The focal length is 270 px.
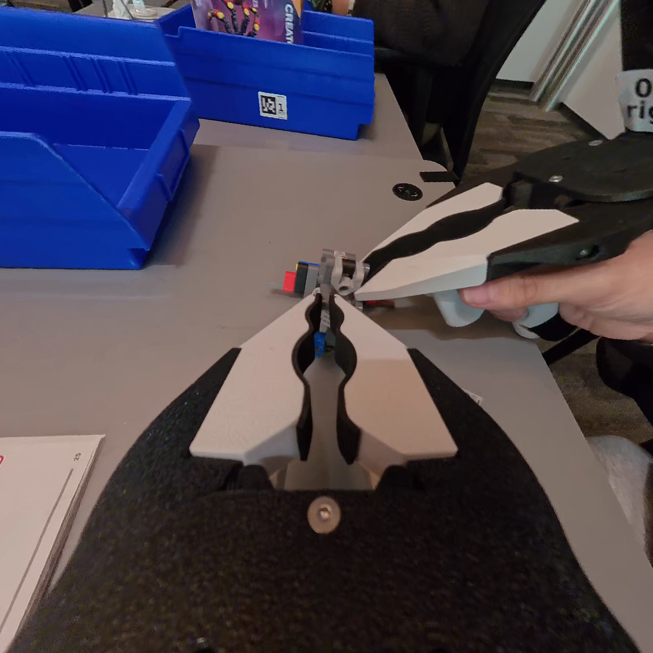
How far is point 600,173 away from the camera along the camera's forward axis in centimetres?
12.9

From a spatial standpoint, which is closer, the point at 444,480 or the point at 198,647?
the point at 198,647

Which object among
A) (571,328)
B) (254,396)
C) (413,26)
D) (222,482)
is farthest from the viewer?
(413,26)

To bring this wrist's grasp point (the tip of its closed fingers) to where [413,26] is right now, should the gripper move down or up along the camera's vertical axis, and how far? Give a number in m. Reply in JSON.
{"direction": "up", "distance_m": 0.583}

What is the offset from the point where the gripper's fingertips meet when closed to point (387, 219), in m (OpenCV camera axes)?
(0.063, -0.097, 0.133)

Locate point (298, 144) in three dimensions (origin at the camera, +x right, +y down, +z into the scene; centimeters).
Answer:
(-4.2, -27.8, 41.8)

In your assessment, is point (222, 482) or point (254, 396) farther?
point (254, 396)

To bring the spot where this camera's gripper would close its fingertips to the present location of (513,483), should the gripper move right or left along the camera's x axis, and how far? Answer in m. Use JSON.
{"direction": "right", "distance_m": 0.040}

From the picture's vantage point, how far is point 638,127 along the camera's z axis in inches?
5.37

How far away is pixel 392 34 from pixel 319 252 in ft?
2.063

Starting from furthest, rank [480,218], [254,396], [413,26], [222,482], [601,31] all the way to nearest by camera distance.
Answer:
[601,31], [413,26], [480,218], [254,396], [222,482]

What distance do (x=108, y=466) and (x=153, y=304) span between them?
0.109 m

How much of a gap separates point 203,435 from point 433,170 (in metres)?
0.397

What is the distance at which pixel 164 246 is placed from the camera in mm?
238

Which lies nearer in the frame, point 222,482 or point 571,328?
point 222,482

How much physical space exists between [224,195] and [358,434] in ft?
0.964

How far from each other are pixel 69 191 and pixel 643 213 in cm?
27.8

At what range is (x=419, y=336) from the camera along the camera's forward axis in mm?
210

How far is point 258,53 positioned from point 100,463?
0.475 meters

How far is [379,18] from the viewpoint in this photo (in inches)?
21.88

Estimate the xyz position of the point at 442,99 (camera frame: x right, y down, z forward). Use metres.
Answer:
(0.307, -0.600, 0.725)

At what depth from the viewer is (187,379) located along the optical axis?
0.177 m

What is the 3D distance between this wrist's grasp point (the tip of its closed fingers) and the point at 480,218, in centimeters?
9.7

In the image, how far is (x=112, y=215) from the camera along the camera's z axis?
0.171 meters

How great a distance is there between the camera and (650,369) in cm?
20.2

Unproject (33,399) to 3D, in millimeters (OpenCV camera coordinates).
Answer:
(-173, 43, 162)

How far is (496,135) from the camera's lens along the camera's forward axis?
224.3cm
